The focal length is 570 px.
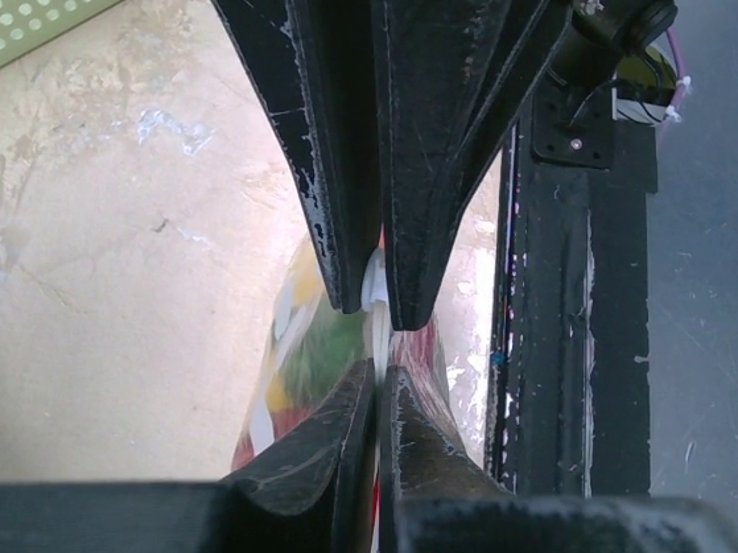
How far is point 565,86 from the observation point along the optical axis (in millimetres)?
481

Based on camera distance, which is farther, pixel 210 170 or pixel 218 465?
pixel 210 170

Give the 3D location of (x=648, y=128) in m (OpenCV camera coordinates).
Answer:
(0.248, -0.131, 0.487)

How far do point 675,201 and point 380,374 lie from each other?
43.1 centimetres

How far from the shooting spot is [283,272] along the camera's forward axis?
429mm

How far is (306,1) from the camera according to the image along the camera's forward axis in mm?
84

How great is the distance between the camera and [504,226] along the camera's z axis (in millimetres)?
457

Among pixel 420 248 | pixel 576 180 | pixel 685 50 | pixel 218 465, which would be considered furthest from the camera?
pixel 685 50

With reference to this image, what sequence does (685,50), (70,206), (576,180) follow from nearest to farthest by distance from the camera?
(70,206), (576,180), (685,50)

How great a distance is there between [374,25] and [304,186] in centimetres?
3.5

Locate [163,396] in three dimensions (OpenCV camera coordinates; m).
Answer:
(-0.140, 0.082, 0.397)

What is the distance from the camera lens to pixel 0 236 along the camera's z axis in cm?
42.2

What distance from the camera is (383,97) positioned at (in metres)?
0.086

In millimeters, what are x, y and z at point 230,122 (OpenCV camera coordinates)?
(-110, -123, 464)

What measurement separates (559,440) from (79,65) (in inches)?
18.50

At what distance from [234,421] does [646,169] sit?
391 mm

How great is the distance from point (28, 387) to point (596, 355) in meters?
0.401

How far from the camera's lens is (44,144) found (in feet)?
1.461

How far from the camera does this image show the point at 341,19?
94mm

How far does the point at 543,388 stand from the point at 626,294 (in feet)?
0.344

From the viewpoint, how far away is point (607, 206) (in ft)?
1.513

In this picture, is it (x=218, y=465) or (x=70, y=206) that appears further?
(x=70, y=206)
